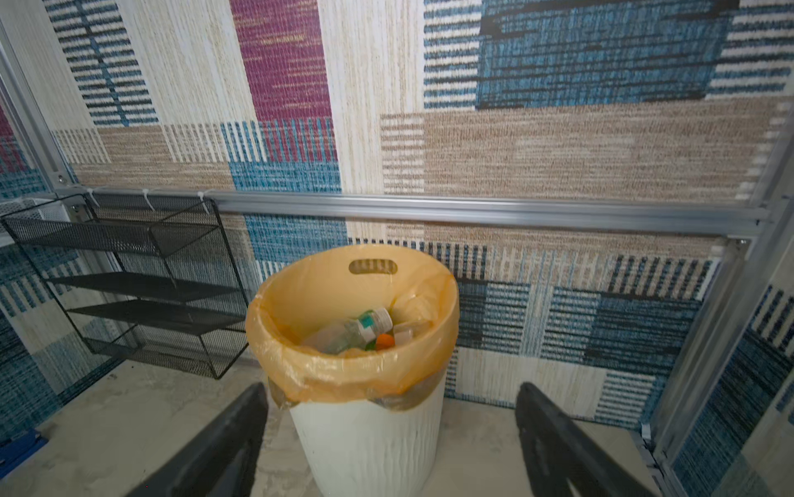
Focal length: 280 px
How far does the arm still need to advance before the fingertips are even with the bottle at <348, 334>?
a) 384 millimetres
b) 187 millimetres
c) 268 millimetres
c)
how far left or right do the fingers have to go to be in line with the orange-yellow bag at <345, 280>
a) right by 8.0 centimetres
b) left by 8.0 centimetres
b)
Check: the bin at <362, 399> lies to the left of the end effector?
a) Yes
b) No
a)
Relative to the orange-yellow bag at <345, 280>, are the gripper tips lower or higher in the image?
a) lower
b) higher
a)
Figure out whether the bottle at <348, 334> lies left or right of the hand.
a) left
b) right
a)
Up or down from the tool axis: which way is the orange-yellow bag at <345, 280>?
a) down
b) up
a)
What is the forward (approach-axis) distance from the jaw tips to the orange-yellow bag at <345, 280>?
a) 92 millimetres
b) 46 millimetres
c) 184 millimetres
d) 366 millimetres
d)
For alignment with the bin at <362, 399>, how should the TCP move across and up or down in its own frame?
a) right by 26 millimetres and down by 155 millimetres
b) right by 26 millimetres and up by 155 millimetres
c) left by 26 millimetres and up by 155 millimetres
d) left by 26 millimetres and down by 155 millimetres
d)
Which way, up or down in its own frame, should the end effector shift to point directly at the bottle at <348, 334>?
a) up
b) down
b)
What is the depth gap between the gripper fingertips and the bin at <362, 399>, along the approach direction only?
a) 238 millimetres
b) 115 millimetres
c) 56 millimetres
b)
